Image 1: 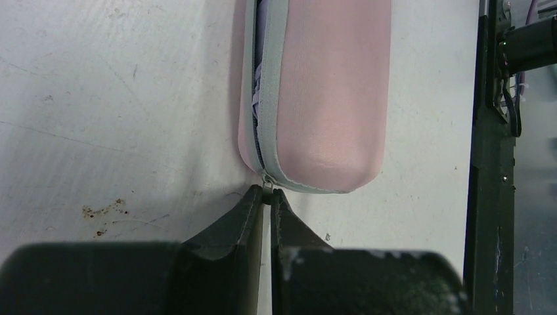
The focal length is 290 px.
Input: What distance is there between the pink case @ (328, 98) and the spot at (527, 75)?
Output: 0.631 m
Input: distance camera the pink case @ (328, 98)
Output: 0.121 m
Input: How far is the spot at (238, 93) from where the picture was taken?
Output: 0.151 m
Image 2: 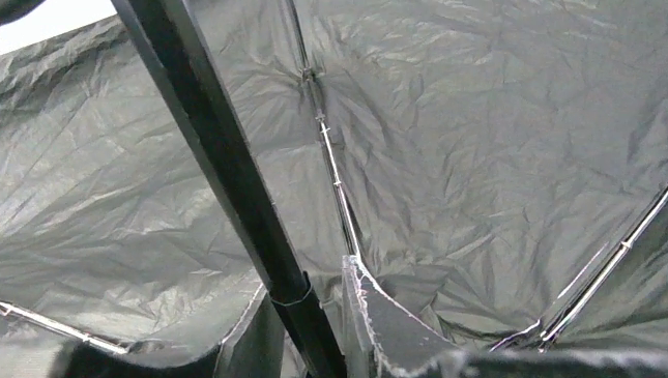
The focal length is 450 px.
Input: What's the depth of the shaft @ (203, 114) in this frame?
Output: 0.072 m
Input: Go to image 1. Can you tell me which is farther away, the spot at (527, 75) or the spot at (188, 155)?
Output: the spot at (527, 75)
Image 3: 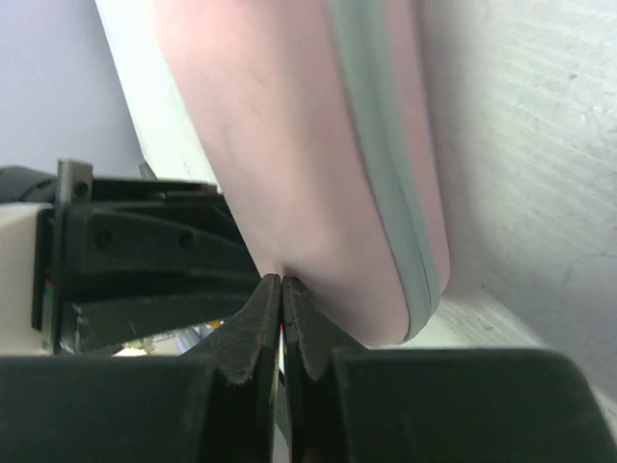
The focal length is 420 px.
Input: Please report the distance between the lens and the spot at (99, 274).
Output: 0.158 m
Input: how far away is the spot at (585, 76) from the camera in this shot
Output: 0.087 m
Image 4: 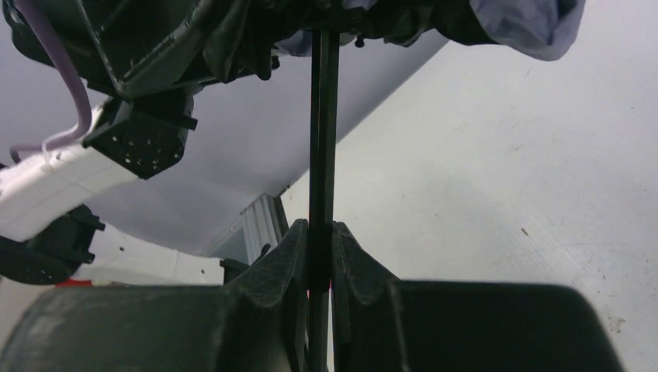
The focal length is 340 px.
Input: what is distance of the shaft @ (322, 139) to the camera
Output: 0.121 m
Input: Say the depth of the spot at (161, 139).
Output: 0.270 m
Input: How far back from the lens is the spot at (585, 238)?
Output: 0.377 m
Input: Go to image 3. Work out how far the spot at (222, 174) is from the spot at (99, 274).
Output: 0.065 m
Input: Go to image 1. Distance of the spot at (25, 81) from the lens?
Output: 0.099 m
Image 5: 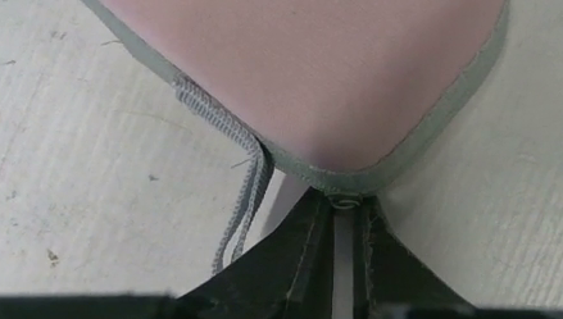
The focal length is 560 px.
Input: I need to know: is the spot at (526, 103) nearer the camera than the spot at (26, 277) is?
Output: yep
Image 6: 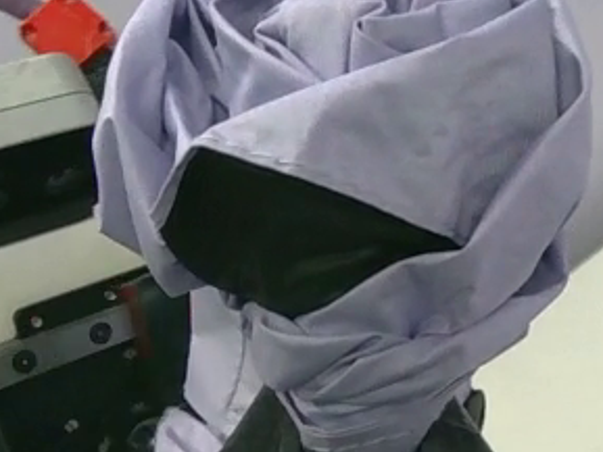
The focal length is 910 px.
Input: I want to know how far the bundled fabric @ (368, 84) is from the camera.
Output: 0.099 m
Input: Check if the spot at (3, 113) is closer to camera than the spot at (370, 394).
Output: nope
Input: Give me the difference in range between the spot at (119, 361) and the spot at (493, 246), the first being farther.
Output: 0.131 m
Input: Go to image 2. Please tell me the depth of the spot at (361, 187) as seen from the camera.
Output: 0.302 m
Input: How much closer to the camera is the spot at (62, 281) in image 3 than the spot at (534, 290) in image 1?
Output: 0.316 m
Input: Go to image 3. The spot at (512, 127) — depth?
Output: 0.105 m
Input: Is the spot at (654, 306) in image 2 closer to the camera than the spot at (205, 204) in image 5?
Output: nope
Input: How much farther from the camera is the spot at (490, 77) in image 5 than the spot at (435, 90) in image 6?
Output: 0.044 m
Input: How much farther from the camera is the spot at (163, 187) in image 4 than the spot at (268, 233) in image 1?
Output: 0.672 m
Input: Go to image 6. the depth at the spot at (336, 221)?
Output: 0.103 m
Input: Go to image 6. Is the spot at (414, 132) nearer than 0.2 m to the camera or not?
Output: yep
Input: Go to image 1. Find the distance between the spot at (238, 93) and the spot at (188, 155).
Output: 0.043 m
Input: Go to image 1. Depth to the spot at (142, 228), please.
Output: 0.119 m
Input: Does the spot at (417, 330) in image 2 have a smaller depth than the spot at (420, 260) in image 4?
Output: yep
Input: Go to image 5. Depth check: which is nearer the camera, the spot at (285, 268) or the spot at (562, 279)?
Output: the spot at (285, 268)
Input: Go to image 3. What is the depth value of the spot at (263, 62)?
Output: 0.105 m
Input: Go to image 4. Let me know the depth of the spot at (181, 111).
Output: 0.268 m
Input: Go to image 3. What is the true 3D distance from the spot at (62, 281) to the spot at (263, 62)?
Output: 0.111 m
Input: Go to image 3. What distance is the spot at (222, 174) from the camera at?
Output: 0.141 m
